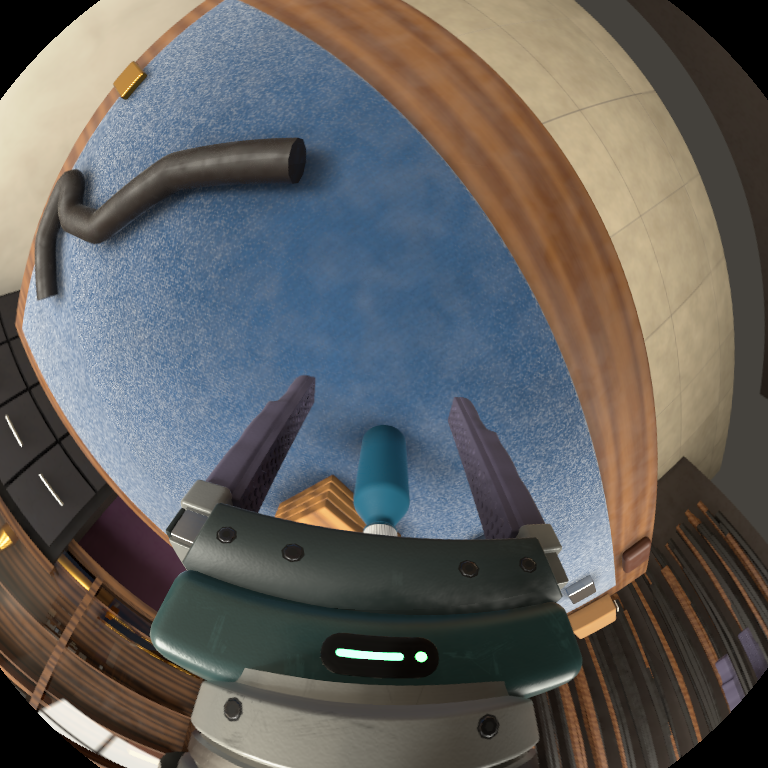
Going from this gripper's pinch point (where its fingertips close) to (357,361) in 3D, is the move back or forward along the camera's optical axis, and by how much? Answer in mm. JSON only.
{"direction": "forward", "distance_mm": 180}

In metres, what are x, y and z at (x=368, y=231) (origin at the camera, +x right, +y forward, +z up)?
(-0.017, 0.289, 0.169)

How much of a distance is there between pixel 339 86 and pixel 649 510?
1.108 metres

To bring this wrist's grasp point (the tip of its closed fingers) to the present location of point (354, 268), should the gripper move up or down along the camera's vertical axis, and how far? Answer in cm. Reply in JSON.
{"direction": "up", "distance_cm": 13.9}

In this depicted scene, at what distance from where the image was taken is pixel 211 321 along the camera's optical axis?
1.081ft

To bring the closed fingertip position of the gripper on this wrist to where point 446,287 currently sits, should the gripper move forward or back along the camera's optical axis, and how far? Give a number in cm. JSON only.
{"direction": "forward", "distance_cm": 14.3}

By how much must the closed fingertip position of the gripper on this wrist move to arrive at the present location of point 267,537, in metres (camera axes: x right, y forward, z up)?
(-0.024, -0.116, -0.023)

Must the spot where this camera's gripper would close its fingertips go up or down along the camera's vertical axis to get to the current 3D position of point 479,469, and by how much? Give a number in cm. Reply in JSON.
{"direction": "down", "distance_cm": 2.6}

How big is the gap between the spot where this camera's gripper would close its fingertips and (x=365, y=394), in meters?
0.197

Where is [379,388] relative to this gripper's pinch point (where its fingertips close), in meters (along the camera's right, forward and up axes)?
(-0.005, 0.193, 0.003)

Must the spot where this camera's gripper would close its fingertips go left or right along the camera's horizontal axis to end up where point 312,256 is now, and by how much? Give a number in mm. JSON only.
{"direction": "left", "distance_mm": 81}

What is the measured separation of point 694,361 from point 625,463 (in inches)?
68.62

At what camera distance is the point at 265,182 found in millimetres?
240

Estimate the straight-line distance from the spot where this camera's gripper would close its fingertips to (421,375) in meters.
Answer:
0.191

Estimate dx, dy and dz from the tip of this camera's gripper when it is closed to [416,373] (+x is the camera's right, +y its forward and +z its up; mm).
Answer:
(40, 184, 22)

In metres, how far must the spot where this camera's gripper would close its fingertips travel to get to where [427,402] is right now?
0.207

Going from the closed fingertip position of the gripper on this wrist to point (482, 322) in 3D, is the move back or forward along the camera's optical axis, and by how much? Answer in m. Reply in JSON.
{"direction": "forward", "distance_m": 0.157}

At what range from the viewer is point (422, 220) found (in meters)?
0.283

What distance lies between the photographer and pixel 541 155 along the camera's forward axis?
0.250 metres

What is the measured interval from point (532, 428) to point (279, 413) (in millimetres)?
374
